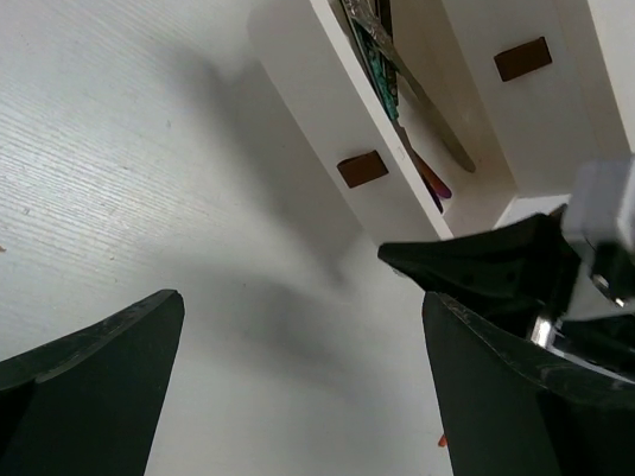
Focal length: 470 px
* **farthest of the spot at (216, 283) and the spot at (437, 284):** the spot at (216, 283)
* **the pulled-out shallow white drawer @ (324, 91) distance from viewpoint:** 0.333 m
* **farther object (the spot at (596, 90) | the spot at (524, 147)):** the spot at (524, 147)
* **depth gap the spot at (110, 308) vs the spot at (510, 412):** 0.262 m
* **the spot at (96, 40) distance to camera:** 0.347 m
